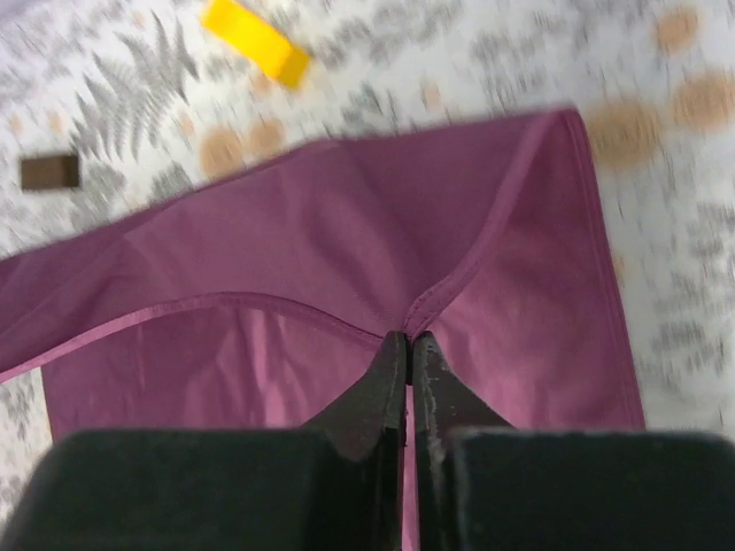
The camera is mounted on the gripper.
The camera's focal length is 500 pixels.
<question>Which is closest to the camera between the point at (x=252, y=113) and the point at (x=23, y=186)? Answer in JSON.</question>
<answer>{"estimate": "point at (x=252, y=113)"}</answer>
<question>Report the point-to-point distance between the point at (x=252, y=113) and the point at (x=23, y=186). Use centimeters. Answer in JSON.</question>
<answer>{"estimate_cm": 24.1}</answer>
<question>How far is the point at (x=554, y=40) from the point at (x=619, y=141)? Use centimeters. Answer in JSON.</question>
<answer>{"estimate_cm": 6.5}</answer>
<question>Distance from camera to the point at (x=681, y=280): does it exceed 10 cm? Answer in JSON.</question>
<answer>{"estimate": true}</answer>
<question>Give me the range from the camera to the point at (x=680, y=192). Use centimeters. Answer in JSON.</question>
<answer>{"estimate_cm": 22.8}</answer>
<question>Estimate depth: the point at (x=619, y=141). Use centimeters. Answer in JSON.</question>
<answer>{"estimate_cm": 24.0}</answer>
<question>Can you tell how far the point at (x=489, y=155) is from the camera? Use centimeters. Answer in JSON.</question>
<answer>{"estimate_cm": 27.1}</answer>
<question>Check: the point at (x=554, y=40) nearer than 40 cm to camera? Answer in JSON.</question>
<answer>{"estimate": true}</answer>
